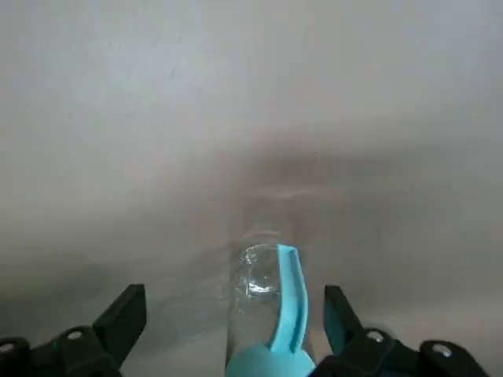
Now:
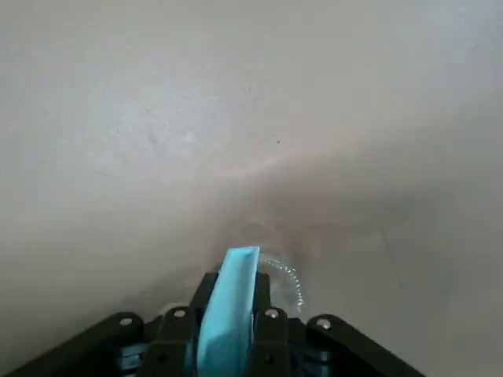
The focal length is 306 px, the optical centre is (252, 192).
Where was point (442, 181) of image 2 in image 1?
[429, 202]
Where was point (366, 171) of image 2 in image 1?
[376, 186]
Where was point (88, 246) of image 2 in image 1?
[146, 210]
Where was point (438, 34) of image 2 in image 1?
[454, 91]
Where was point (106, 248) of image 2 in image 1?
[161, 214]
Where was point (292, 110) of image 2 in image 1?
[331, 130]
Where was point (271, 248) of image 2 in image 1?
[293, 232]
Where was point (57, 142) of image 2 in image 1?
[131, 123]
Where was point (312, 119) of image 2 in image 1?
[344, 140]
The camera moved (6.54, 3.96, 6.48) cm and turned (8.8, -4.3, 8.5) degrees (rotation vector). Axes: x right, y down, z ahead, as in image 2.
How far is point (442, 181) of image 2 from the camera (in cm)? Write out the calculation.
In image 1: (429, 202)
Lens distortion: small
With the camera's turn undone = (429, 202) rotated by (-8.8, 4.3, -8.5) degrees = (466, 221)
Shift in y = 221 - 181 = 40 px
Pixels from centre = 221 - 192 = 29 px
Depth = (focal length * move down - pixels from centre * move ahead) / shift = (306 * 3.96 - 29 * 6.48) / 40 = (1211.76 - 187.92) / 40 = 1023.84 / 40 = 25.6 cm
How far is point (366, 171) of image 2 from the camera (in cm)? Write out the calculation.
In image 1: (376, 186)
Lens distortion: small
With the camera's turn undone = (376, 186) rotated by (-8.8, 4.3, -8.5) degrees = (405, 213)
Shift in y = 213 - 171 = 42 px
Pixels from centre = 213 - 192 = 21 px
Depth = (focal length * move down - pixels from centre * move ahead) / shift = (306 * 3.96 - 21 * 6.48) / 42 = (1211.76 - 136.08) / 42 = 1075.68 / 42 = 25.6 cm
